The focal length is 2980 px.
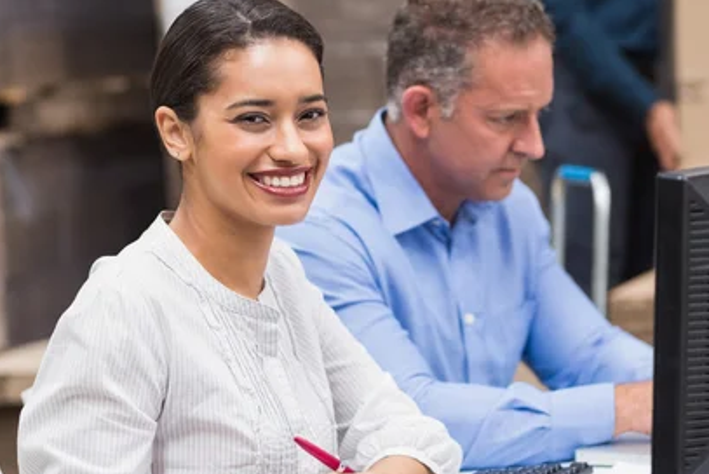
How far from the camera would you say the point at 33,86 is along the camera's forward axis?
7440 millimetres

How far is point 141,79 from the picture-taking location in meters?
8.44

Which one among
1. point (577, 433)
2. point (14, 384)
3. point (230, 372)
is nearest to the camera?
point (230, 372)

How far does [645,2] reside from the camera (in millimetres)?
7316

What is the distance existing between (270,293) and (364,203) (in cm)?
116

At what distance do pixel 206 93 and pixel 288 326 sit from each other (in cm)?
37

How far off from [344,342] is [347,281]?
65cm

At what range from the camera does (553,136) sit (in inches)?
287

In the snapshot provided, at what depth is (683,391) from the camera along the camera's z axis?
9.95 feet

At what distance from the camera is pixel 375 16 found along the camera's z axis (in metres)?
7.40

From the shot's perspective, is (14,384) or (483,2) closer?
(483,2)

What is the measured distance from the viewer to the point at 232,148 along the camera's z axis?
133 inches

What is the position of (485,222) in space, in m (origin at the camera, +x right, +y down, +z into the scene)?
(0.22, -0.02, 4.97)

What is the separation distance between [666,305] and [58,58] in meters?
4.81

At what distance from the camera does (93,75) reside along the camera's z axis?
800cm

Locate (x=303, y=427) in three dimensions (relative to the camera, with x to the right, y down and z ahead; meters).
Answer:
(-0.06, 0.22, 3.49)

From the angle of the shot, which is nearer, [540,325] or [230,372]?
[230,372]

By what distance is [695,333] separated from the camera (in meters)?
3.03

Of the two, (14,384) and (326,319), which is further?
(14,384)

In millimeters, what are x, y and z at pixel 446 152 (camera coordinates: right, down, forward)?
(148, -135, 4773)

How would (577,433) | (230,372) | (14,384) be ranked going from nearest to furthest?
(230,372) < (577,433) < (14,384)

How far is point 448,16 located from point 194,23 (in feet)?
4.64

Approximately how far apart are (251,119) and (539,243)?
1743mm
